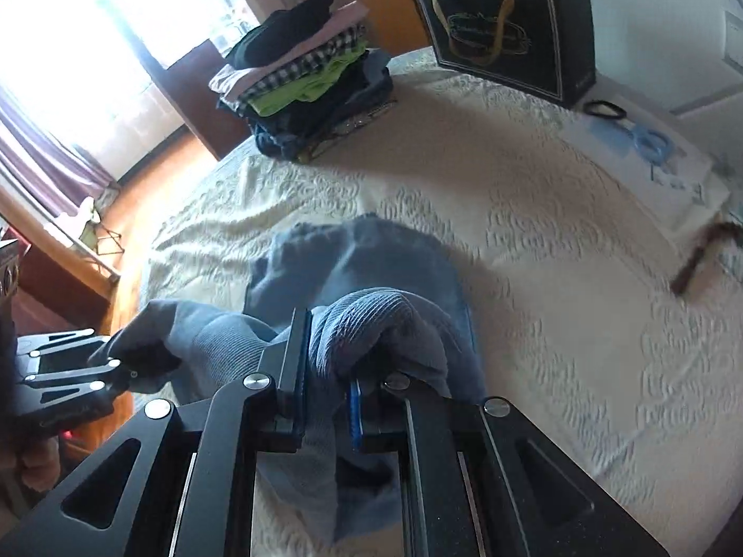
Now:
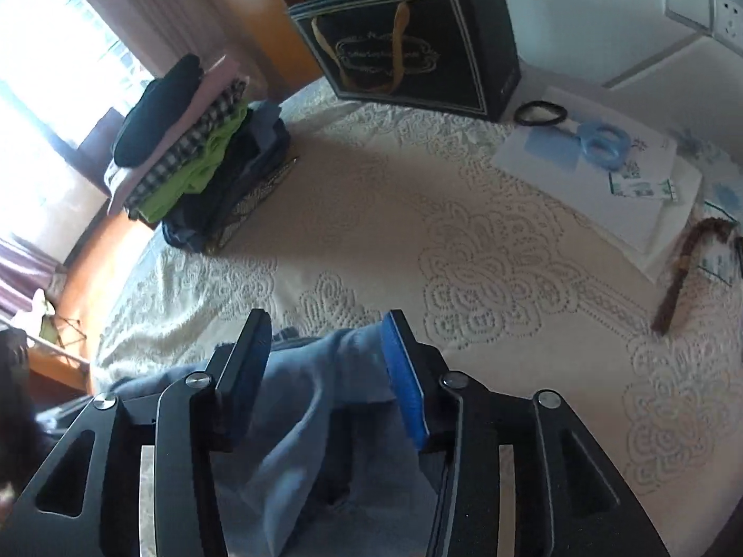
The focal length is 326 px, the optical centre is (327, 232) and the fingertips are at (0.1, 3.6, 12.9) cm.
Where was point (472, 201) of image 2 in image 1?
[539, 158]
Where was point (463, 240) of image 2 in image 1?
[528, 183]
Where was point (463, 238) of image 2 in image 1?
[528, 181]
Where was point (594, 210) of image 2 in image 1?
[634, 186]
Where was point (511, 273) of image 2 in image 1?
[562, 214]
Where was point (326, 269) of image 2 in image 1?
[408, 185]
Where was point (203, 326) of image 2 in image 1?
[282, 215]
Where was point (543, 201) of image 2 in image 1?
[595, 170]
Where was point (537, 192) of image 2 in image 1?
[591, 163]
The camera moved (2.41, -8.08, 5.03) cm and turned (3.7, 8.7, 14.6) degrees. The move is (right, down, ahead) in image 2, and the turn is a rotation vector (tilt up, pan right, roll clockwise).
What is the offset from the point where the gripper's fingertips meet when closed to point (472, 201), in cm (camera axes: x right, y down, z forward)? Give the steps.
Match in image 1: (539, 158)
Lens distortion: too large to triangulate
Estimated depth: about 27.5 cm
Right of the camera: about 13.2 cm
Down from the camera: about -2.9 cm
From the fingertips = (right, down, depth) - fingertips = (13.2, -2.9, 27.5) - (0.1, 3.6, 12.9) = (13.1, -6.5, 14.6) cm
Between the fingers? no
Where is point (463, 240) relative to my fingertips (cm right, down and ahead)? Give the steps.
Match in image 1: (528, 183)
Lens distortion: too large to triangulate
Estimated depth: about 25.7 cm
Right of the camera: about 11.5 cm
Down from the camera: about 0.7 cm
From the fingertips = (right, down, depth) - fingertips = (11.5, 0.7, 25.7) - (0.1, 3.6, 12.9) = (11.4, -2.9, 12.8) cm
Between the fingers? no
